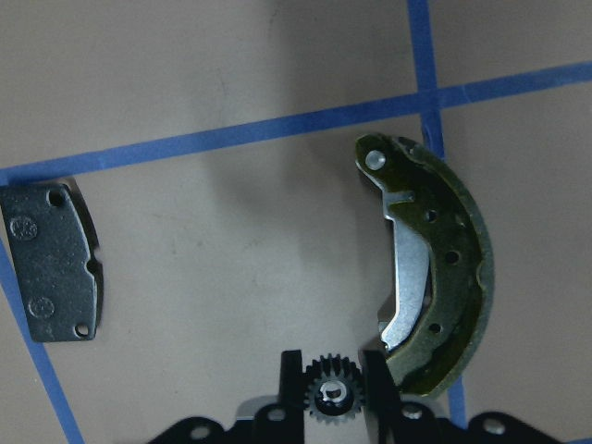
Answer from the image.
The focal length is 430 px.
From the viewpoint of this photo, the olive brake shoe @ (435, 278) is 22.9 cm away.
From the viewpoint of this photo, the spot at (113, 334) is 25.2 cm away.
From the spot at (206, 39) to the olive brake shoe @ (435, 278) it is 16.8 cm.
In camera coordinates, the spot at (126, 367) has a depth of 25.9 cm.
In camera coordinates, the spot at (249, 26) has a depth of 20.6 cm.
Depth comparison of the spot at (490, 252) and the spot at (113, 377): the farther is the spot at (113, 377).
